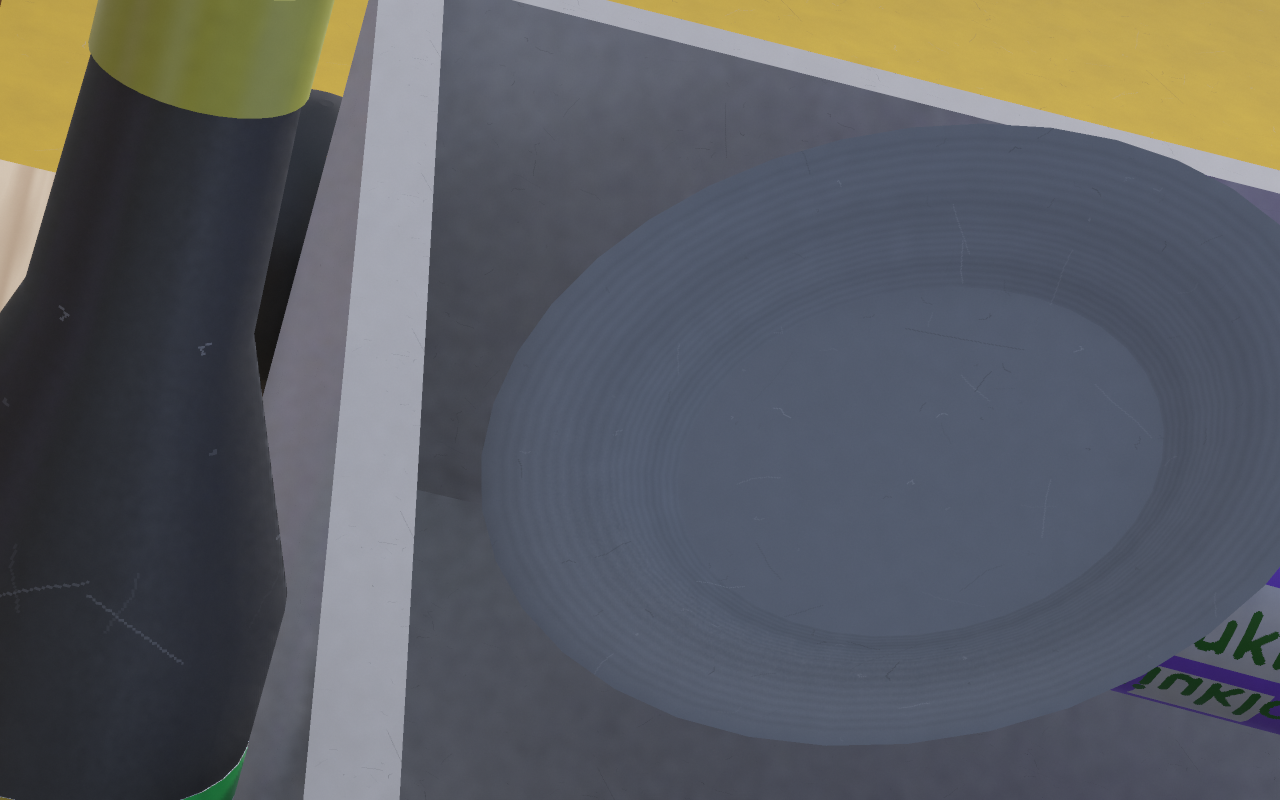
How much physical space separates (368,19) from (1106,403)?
0.185 metres

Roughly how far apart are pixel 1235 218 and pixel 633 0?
2.968 metres

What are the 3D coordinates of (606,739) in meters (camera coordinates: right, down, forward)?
(-0.007, 0.069, 0.850)

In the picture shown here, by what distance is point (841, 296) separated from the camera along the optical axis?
81.6 cm

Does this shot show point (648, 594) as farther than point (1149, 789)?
No

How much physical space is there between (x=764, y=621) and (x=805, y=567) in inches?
0.63

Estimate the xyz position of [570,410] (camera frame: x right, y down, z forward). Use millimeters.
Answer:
(-13, 2, 796)

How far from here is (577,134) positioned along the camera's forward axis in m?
0.884

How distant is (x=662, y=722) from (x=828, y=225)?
113mm

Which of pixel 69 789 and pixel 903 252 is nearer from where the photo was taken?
pixel 69 789

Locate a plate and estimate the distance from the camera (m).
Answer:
(900, 436), 0.786 m

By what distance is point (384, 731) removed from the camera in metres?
0.602

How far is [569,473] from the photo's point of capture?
78.5cm

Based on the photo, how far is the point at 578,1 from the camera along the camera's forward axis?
0.880 m

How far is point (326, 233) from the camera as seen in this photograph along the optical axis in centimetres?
83.6

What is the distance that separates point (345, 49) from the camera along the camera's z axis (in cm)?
346.0

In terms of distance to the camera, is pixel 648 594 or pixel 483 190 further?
pixel 483 190

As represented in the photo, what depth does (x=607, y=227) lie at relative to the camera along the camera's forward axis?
2.932ft
